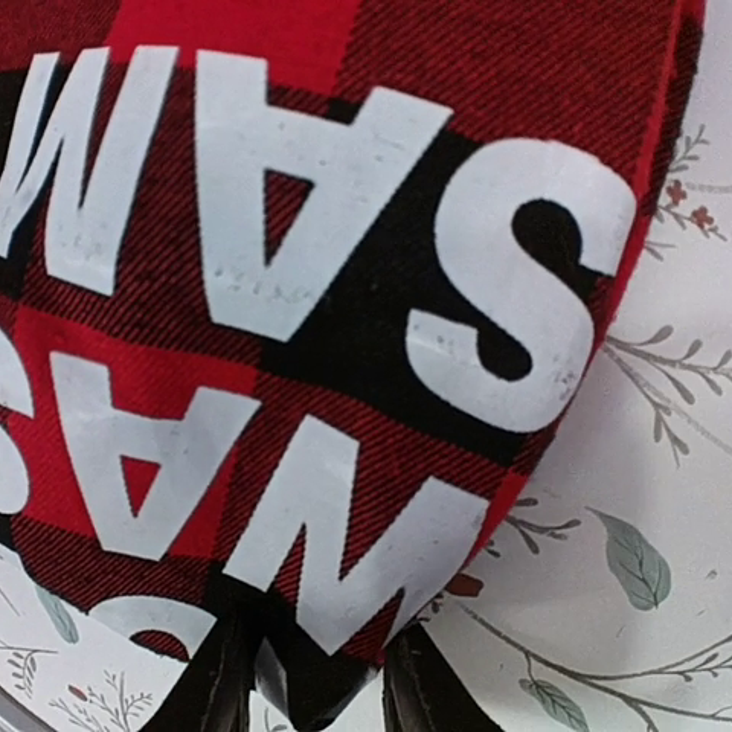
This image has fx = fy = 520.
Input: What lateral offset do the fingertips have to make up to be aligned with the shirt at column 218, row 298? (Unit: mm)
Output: left: 13 millimeters
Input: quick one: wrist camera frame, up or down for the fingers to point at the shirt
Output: up
